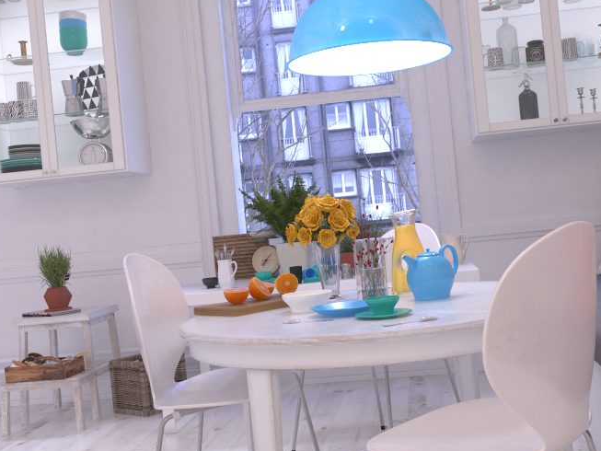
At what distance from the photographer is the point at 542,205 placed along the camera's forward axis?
4.35 metres

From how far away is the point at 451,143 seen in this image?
14.5 feet

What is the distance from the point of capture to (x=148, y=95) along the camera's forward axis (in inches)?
184

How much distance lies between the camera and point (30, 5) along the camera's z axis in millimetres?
4335

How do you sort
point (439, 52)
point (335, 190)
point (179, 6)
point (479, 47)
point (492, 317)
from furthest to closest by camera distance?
point (335, 190) → point (179, 6) → point (479, 47) → point (439, 52) → point (492, 317)

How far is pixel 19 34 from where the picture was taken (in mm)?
4345

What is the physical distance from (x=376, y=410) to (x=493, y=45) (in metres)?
1.86

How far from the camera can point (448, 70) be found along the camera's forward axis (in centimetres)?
441

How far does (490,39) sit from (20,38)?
243 centimetres

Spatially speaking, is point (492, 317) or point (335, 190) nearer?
point (492, 317)

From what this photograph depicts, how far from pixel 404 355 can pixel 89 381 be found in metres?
2.68

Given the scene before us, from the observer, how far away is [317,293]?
2444 millimetres

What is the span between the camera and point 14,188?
4.78m

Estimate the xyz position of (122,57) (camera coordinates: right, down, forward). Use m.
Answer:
(-0.94, -0.89, 4.36)

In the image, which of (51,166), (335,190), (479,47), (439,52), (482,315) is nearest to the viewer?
(482,315)

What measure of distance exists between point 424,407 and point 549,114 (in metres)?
1.55

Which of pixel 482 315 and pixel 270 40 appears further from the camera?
pixel 270 40

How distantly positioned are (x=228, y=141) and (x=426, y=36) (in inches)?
89.2

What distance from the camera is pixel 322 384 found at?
175 inches

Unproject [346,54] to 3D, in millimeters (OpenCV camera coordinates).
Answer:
(170, -628, 2989)

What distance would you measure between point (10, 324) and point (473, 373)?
305 centimetres

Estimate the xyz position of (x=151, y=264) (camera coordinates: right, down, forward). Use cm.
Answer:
(-44, 12, 247)
